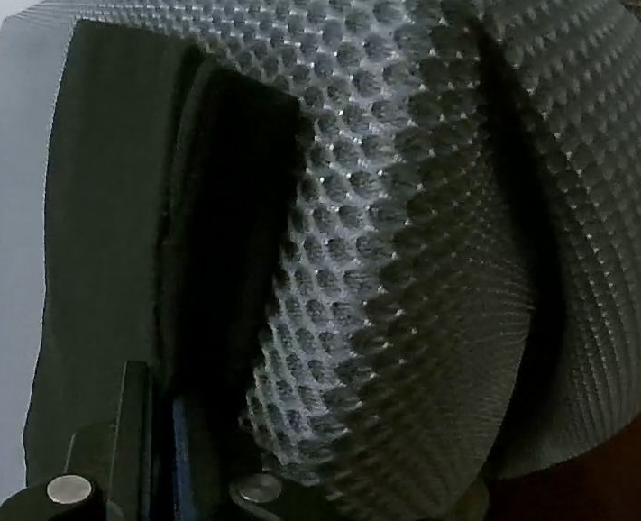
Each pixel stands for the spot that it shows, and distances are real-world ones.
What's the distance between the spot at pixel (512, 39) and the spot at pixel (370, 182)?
about 0.035 meters
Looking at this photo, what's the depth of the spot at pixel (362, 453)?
about 0.099 meters
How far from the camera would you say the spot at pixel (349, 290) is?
about 0.088 meters
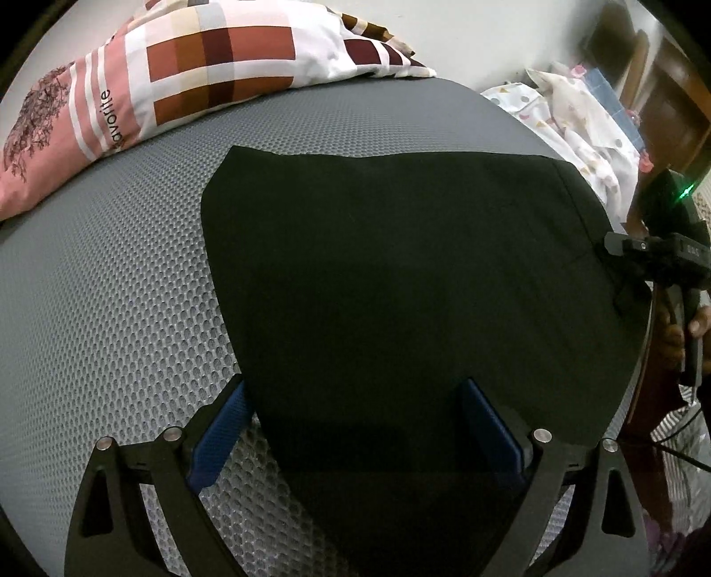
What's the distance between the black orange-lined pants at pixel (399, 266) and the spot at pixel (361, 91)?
about 0.301 meters
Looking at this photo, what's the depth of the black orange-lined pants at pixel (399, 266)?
about 0.146 meters
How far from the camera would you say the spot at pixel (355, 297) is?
about 0.136 meters
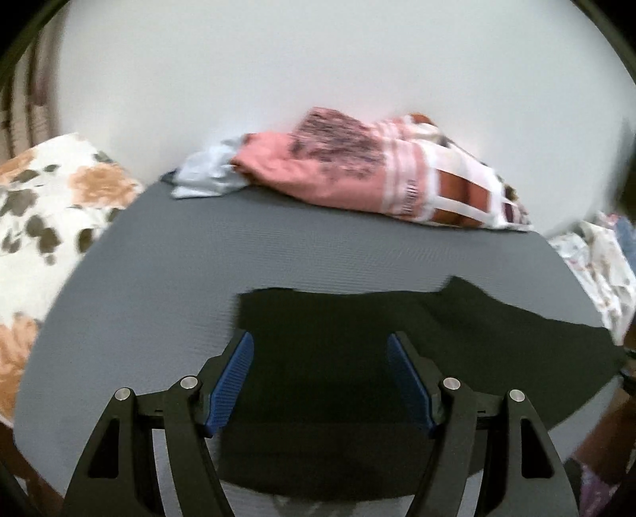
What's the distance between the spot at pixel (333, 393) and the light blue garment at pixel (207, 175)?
about 0.410 meters
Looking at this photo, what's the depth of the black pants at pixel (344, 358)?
about 0.201 meters
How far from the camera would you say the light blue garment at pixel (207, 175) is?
about 0.395 meters
